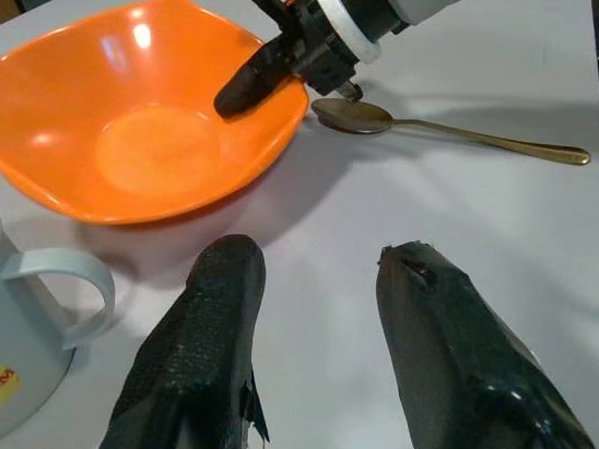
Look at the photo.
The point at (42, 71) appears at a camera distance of 31 centimeters.
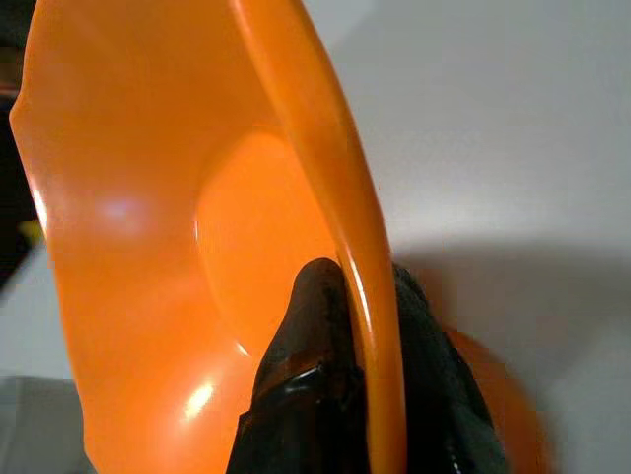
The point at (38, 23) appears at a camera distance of 12 centimeters.
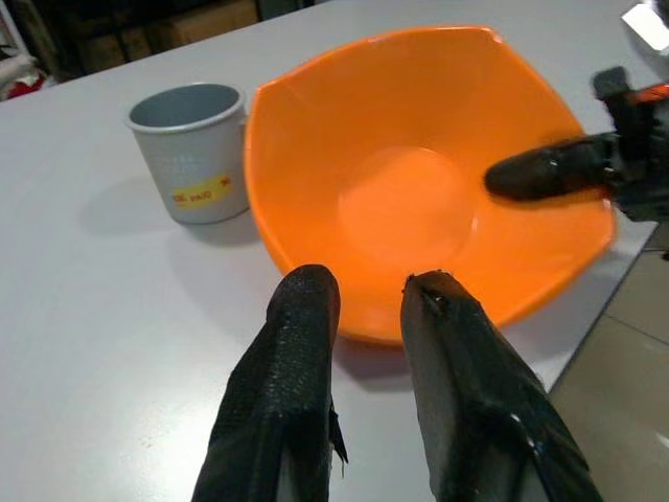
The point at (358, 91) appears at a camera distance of 27 centimeters.
